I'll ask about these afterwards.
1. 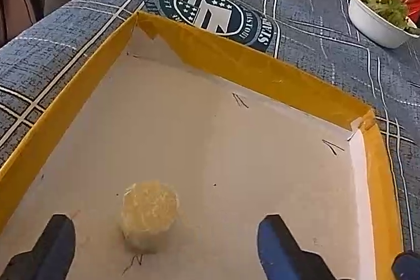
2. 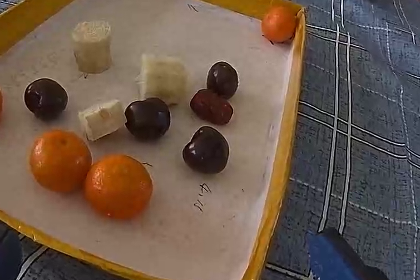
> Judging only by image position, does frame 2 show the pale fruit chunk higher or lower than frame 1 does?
higher
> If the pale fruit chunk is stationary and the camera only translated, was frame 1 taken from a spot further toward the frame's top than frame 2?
yes
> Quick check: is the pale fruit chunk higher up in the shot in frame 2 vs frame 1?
yes
